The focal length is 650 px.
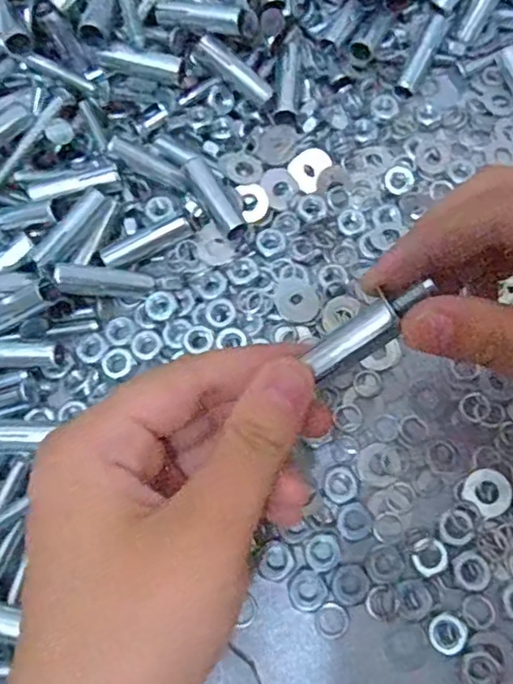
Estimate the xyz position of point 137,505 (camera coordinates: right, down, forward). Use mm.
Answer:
(-30, 42, 171)

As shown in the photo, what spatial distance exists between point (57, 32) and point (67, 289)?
11.7 cm

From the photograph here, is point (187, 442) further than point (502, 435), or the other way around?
point (502, 435)

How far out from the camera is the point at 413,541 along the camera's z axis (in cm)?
23.5

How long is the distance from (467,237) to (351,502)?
0.377 feet

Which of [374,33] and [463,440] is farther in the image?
[374,33]

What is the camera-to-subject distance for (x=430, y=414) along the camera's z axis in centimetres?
25.1

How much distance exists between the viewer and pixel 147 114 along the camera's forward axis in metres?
0.30

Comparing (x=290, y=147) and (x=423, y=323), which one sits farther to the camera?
(x=290, y=147)

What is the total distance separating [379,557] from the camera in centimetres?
23.3

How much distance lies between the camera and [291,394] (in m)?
0.18

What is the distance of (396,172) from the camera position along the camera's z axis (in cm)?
28.1

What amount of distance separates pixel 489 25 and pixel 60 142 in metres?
0.21

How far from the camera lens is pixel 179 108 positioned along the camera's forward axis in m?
0.30

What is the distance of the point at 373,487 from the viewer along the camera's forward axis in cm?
24.3

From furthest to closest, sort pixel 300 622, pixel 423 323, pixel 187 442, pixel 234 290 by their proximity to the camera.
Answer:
1. pixel 234 290
2. pixel 300 622
3. pixel 187 442
4. pixel 423 323

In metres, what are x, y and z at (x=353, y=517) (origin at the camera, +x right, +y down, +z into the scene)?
(0.036, 0.064, 0.239)

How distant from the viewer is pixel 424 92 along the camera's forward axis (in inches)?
12.07

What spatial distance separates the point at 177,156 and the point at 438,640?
0.735 ft

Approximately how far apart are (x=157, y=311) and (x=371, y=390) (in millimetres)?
93

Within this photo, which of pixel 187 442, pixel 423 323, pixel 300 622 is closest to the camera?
pixel 423 323

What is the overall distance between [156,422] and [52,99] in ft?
0.59

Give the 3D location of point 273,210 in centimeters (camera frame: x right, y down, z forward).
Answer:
(0.8, -5.8, 28.2)
